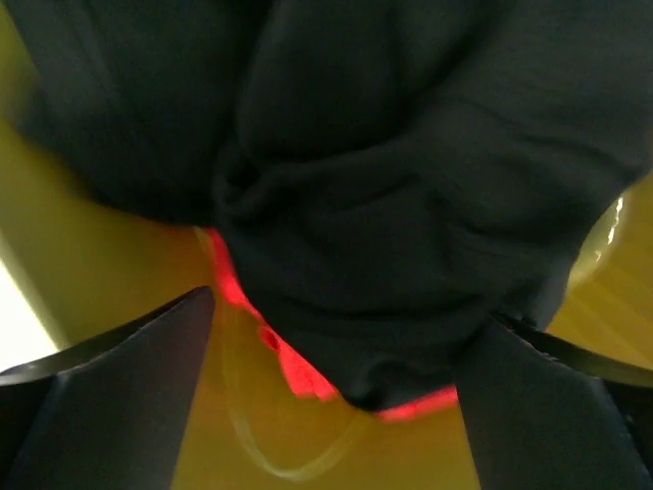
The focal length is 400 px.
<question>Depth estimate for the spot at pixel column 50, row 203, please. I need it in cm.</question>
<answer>The camera is 11.1 centimetres from the spot at pixel column 50, row 203.</answer>
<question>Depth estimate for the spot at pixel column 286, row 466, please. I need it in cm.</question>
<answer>The camera is 18.0 centimetres from the spot at pixel column 286, row 466.</answer>
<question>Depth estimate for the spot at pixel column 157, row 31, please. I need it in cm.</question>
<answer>The camera is 10.9 centimetres from the spot at pixel column 157, row 31.</answer>
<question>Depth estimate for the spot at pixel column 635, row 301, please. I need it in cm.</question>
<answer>The camera is 19.7 centimetres from the spot at pixel column 635, row 301.</answer>
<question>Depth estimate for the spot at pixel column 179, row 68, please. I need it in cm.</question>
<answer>The camera is 11.6 centimetres from the spot at pixel column 179, row 68.</answer>
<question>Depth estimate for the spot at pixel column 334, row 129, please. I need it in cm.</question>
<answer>The camera is 11.2 centimetres from the spot at pixel column 334, row 129.</answer>
